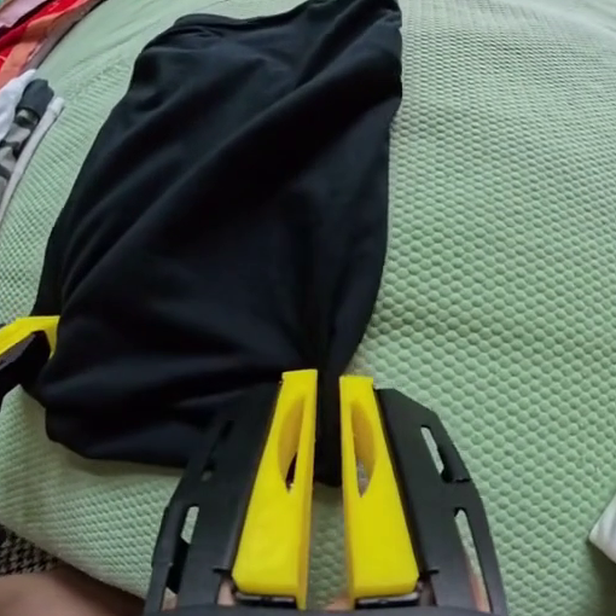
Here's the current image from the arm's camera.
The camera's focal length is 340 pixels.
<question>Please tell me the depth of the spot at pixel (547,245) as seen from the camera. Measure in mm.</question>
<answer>about 172 millimeters</answer>
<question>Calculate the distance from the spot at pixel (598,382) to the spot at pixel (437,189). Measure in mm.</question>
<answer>about 148 millimeters</answer>
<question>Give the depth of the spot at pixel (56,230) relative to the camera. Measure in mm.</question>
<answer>about 237 millimeters</answer>
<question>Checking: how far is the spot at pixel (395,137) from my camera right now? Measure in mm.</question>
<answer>about 215 millimeters</answer>
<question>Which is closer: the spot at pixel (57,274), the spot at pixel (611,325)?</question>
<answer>the spot at pixel (611,325)</answer>
